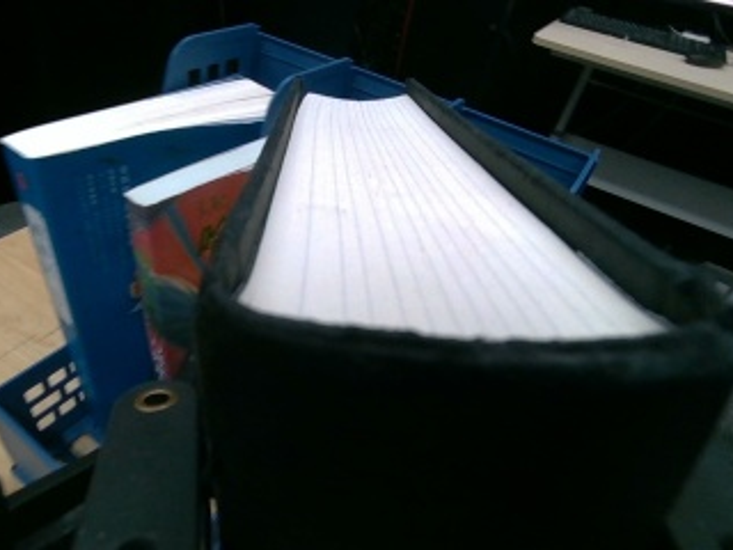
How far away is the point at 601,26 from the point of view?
1.486m

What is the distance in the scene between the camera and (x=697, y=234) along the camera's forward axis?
199.2 cm

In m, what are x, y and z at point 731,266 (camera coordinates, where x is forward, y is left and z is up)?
(1.963, -1.352, 0.030)

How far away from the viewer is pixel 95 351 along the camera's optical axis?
0.318 meters

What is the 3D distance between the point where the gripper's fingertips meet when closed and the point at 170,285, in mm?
171

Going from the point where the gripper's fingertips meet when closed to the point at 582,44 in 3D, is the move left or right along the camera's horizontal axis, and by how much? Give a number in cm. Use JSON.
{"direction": "right", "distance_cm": 56.2}

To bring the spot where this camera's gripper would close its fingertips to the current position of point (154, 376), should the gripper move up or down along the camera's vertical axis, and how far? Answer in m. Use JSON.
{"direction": "down", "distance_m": 0.073}

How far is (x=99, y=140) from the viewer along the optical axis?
249 millimetres

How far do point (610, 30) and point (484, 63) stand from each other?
34.6 centimetres

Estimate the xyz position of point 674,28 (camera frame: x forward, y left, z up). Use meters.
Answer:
(1.587, -0.930, 0.749)

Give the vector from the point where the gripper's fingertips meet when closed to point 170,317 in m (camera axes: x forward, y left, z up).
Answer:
(0.149, 0.105, -0.017)

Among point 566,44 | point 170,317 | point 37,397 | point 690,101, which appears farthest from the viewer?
point 690,101

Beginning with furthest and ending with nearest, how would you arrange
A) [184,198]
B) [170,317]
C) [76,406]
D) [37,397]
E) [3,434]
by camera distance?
1. [76,406]
2. [37,397]
3. [3,434]
4. [170,317]
5. [184,198]

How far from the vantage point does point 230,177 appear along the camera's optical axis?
0.819 ft

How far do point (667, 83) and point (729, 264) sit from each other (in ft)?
3.340

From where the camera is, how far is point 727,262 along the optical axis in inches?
77.29

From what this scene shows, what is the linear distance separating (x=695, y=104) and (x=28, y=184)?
2039 millimetres

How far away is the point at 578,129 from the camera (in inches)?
77.24

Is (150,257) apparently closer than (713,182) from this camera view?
Yes

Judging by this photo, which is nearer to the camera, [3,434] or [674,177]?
[3,434]

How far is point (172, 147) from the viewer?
28.1 cm

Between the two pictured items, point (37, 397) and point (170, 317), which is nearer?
point (170, 317)

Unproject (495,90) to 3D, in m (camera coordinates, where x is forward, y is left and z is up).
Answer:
(1.626, -0.409, 0.589)

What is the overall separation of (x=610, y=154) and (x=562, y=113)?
26.5 centimetres

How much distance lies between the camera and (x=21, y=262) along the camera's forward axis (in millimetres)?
506

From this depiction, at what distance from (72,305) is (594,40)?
1.519m

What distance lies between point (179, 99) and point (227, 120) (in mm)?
38
